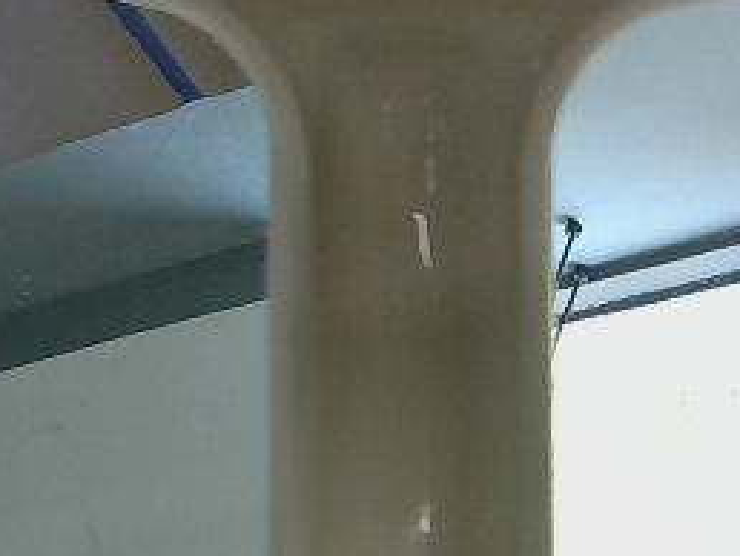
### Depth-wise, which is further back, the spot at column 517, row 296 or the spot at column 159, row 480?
spot at column 159, row 480

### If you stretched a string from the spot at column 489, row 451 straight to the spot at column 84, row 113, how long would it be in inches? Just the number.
20.4

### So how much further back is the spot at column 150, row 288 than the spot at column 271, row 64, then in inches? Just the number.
75.1

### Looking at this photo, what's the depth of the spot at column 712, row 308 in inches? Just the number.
76.9

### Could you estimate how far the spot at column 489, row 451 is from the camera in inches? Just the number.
5.4

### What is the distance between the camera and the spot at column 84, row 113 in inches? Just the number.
24.6

